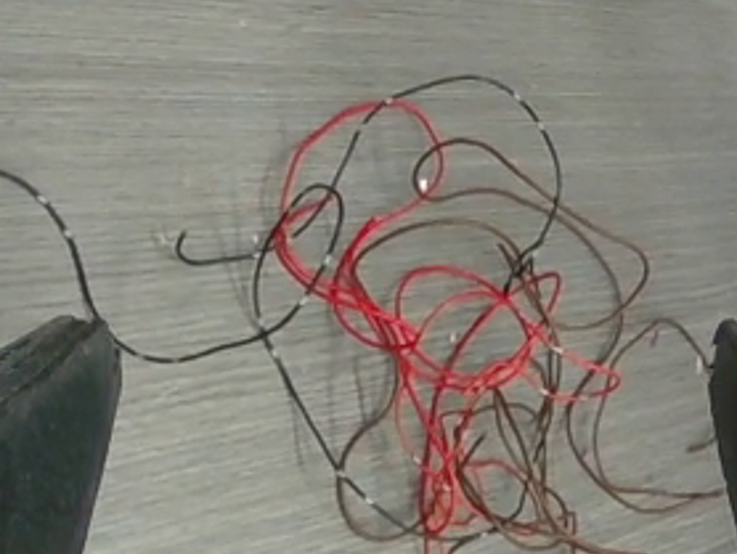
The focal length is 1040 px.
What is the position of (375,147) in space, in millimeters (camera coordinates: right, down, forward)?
(3, -50, 401)

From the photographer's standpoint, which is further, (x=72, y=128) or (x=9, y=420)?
(x=72, y=128)

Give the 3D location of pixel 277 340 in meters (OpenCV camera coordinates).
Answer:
(-0.031, 0.022, 0.368)

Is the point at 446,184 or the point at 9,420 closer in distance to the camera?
the point at 9,420

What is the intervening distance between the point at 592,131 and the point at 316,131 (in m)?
0.153

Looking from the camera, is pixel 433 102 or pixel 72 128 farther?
pixel 433 102

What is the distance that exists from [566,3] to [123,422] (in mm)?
278

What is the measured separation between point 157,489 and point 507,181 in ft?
0.639

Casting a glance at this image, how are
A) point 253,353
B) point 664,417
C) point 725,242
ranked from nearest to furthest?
1. point 253,353
2. point 664,417
3. point 725,242

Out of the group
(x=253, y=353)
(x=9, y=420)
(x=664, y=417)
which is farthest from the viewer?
(x=664, y=417)

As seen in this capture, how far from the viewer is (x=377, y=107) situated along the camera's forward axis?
0.403 m

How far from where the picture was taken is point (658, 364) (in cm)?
48.6

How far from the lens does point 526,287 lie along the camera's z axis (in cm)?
44.1

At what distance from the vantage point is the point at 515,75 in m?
0.450

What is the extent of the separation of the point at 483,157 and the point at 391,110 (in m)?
0.050

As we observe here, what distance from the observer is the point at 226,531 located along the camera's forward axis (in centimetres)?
35.1

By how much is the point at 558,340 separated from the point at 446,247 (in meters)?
0.072

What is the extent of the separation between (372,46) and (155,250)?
0.406ft

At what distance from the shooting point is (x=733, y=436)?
13.7 cm

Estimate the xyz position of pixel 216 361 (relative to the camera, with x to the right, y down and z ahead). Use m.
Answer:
(-0.050, 0.028, 0.354)

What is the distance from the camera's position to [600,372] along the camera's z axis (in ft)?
1.518

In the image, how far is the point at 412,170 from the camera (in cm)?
41.1

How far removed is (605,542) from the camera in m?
0.454
